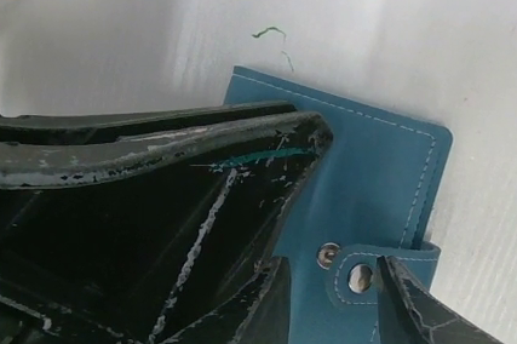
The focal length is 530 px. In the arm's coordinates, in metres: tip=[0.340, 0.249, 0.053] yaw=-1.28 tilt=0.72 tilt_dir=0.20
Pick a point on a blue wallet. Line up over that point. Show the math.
Blue wallet: pixel (363, 205)
Where the gripper would land: (326, 242)
Gap right in the picture ≈ 0.013 m
Gap up in the picture ≈ 0.012 m
Picture right, in the arm's axes = (cos(yaw), sin(yaw)) = (cos(-1.28), sin(-1.28)) = (0.287, -0.958)
Picture up, in the arm's axes = (-sin(yaw), cos(yaw)) = (0.958, 0.287)
Move = gap right × picture right + gap up × picture up = 0.013 × (0.287, -0.958) + 0.012 × (0.958, 0.287) = (0.015, -0.009) m
Goal = tip + move = (0.340, 0.249) + (0.015, -0.009) = (0.355, 0.240) m
Distance to move = √(0.015² + (-0.009)²) = 0.017 m
Lined up before moving (within 0.02 m)? 0.017 < 0.02, so yes
